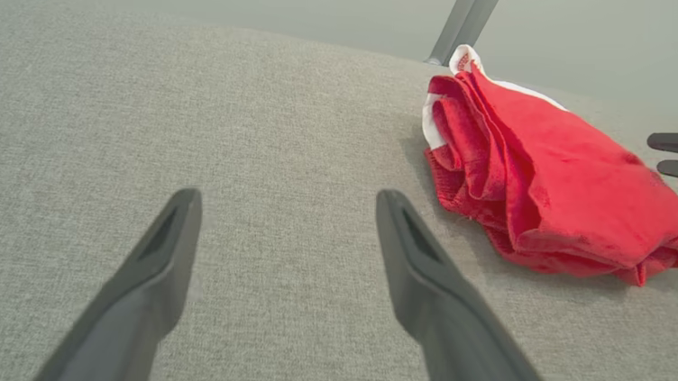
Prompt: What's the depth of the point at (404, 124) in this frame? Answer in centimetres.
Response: 36 centimeters

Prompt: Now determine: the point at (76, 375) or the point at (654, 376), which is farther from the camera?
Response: the point at (654, 376)

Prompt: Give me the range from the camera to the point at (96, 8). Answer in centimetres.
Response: 39 centimeters

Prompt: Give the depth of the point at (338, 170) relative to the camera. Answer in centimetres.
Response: 30 centimeters

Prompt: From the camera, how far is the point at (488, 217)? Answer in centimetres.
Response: 28 centimeters

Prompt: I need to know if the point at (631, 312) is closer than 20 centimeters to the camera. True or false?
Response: false

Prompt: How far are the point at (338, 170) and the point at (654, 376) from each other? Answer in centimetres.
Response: 21 centimeters

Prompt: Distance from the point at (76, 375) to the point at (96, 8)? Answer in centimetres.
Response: 43 centimeters

